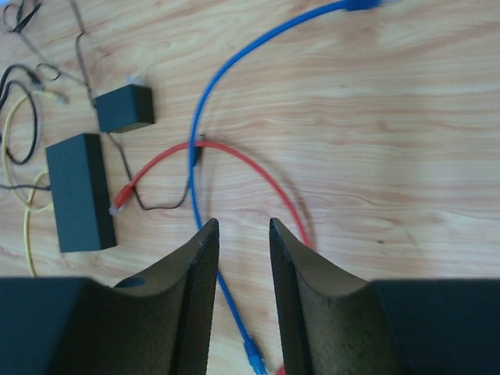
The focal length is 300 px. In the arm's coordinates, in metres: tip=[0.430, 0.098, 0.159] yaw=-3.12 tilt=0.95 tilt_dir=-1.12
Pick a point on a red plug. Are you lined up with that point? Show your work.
Red plug: pixel (123, 195)
Spot straight below the gripper: (323, 204)
Gap right in the picture ≈ -0.251 m
Gap up in the picture ≈ 0.000 m
Picture right, in the arm's axes = (cos(yaw), sin(yaw)) = (cos(-3.12), sin(-3.12)) = (-1.000, -0.022)
Picture up, in the arm's axes = (-sin(yaw), cos(yaw)) = (0.022, -1.000)
Move = gap right * picture right + gap up * picture up = -0.251 * (-1.000, -0.022) + 0.000 * (0.022, -1.000) = (0.251, 0.006) m
Target = tip + move = (0.430, 0.098) + (0.251, 0.006) = (0.681, 0.104) m
Distance to move = sqrt(0.251^2 + 0.006^2) = 0.251 m
Lined up (within 0.02 m)? 0.251 >= 0.02, so no
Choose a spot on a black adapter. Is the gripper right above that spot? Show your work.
Black adapter: pixel (126, 109)
Spot straight below the gripper: (323, 204)
Gap right in the picture ≈ -0.217 m
Gap up in the picture ≈ 0.101 m
Picture right, in the arm's axes = (cos(yaw), sin(yaw)) = (cos(-3.12), sin(-3.12)) = (-1.000, -0.022)
Picture up, in the arm's axes = (-sin(yaw), cos(yaw)) = (0.022, -1.000)
Move = gap right * picture right + gap up * picture up = -0.217 * (-1.000, -0.022) + 0.101 * (0.022, -1.000) = (0.219, -0.096) m
Target = tip + move = (0.430, 0.098) + (0.219, -0.096) = (0.649, 0.002) m
Distance to move = sqrt(0.219^2 + (-0.096)^2) = 0.239 m
Lined up (within 0.02 m)? 0.239 >= 0.02, so no
